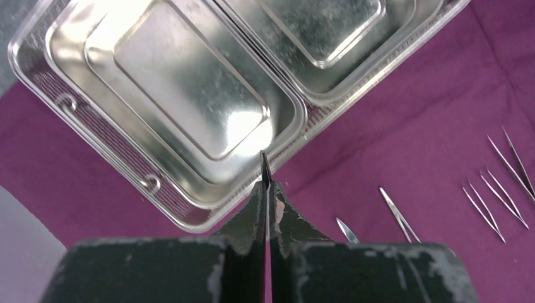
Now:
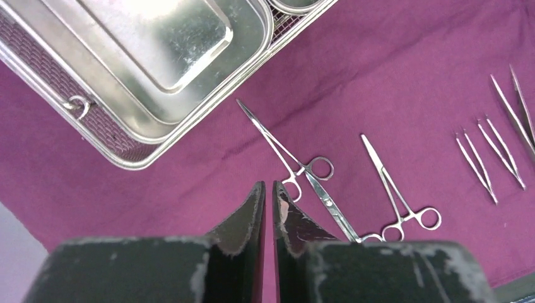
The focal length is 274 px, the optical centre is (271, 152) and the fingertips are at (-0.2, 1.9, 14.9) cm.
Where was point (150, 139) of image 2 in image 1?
[204, 204]
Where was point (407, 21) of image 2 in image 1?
[413, 96]
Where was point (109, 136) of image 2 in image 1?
[172, 203]
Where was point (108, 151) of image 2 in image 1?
[174, 216]
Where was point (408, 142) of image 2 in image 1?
[420, 192]
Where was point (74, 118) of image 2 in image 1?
[148, 192]
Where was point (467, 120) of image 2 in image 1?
[470, 172]
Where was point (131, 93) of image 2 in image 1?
[184, 162]
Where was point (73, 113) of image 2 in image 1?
[148, 189]
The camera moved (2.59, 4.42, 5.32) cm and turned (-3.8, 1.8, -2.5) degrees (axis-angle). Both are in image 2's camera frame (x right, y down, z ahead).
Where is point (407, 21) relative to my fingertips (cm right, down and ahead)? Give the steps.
In image 1: (413, 96)
Lens distortion: small
With the camera's turn undone = (413, 96) rotated by (3.8, -1.8, 2.5) degrees = (407, 84)
Parallax in y = 84 - 21 = 63 px
Pixels from centre = 84 - 152 = -68 px
Depth = (focal length × move down - pixels from centre × move ahead) / parallax = (274 × 4.42 - (-68) × 5.32) / 63 = (1211.08 - (-361.76)) / 63 = 1572.84 / 63 = 25.0 cm
Right of the camera ≈ 12.6 cm
Down from the camera ≈ -12.0 cm
From the fingertips = (right, down, depth) - fingertips = (12.6, -12.0, 25.0) - (-0.2, 1.9, 14.9) = (12.8, -13.9, 10.1) cm
Between the fingers? no
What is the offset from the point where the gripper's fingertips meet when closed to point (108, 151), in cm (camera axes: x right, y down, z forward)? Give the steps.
In image 1: (174, 216)
Lens distortion: small
With the camera's turn undone = (174, 216) rotated by (3.8, -1.8, 2.5) degrees = (163, 193)
Parallax in x = 163 - 108 = 55 px
Pixels from centre = 163 - 271 = -108 px
Depth = (focal length × move right - pixels from centre × move ahead) / parallax = (274 × 2.59 - (-108) × 5.32) / 55 = (709.66 - (-574.56)) / 55 = 1284.22 / 55 = 23.3 cm
Right of the camera = (x - centre x) × depth / focal length = (108 - 271) × 23.3 / 274 = -13.9 cm
Down from the camera = (y - centre y) × depth / focal length = (151 - 152) × 23.3 / 274 = -0.1 cm
From the fingertips = (right, down, depth) - fingertips = (-13.9, -0.1, 23.3) - (-0.2, 1.9, 14.9) = (-13.7, -2.0, 8.4) cm
Between the fingers? no
